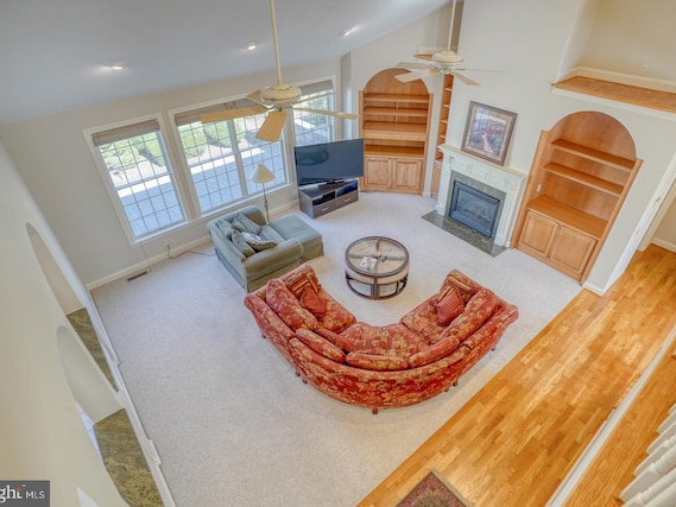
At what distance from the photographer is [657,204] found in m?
5.61

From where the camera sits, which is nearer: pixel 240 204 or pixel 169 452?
pixel 169 452

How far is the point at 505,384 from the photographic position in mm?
4782

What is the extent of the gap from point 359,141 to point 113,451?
634 centimetres

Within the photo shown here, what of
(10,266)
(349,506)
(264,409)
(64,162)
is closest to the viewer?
(10,266)

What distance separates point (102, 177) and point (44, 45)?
10.0ft

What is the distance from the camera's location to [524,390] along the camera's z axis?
185 inches

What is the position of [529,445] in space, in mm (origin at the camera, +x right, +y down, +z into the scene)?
(2075, 2085, 4141)

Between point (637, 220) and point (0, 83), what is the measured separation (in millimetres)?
7492

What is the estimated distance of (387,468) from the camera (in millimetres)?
4050

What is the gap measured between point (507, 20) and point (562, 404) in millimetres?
5169

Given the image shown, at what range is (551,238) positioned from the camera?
20.9ft

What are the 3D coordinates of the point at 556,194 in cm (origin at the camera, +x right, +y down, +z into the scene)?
(379, -103, 661)

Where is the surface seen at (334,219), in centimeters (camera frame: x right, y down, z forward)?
(-7, -71, 792)

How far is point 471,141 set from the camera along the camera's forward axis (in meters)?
6.69

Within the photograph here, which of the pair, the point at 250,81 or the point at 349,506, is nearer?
the point at 349,506

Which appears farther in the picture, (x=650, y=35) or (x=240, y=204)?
(x=240, y=204)

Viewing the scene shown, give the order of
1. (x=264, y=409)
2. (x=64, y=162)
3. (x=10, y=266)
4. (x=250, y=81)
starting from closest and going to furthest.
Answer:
(x=10, y=266) < (x=264, y=409) < (x=64, y=162) < (x=250, y=81)

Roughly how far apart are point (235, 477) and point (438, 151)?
21.8 feet

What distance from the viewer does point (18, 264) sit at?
2.16 metres

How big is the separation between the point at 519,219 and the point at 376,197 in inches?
120

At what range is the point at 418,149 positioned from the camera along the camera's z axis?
832 centimetres

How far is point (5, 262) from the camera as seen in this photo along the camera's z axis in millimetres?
1896
